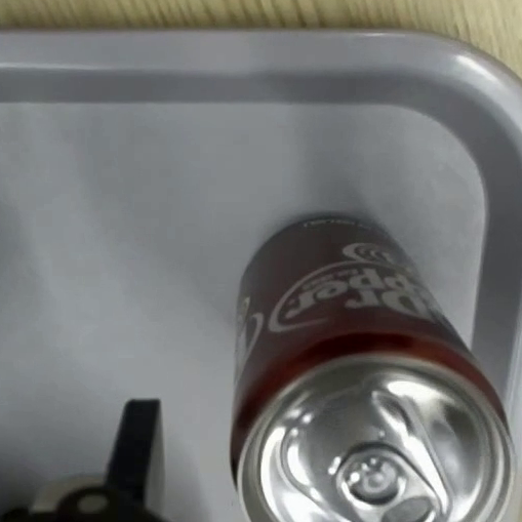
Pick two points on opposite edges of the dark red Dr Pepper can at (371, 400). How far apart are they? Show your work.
Physical size ~ 5.0 cm
Edge pixels: (235, 400), (498, 400)
Size in the image = 498 - 235 = 263 px
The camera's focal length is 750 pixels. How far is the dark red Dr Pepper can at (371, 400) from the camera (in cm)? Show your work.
Distance = focal length * physical size / size in the image = 750 * 5.0 / 263 = 14.3 cm
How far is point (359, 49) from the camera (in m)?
0.201
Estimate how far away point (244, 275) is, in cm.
23.8
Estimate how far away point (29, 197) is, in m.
0.234
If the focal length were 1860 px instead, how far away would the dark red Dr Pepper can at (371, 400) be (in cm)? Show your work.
Distance = focal length * physical size / size in the image = 1860 * 5.0 / 263 = 35.4 cm
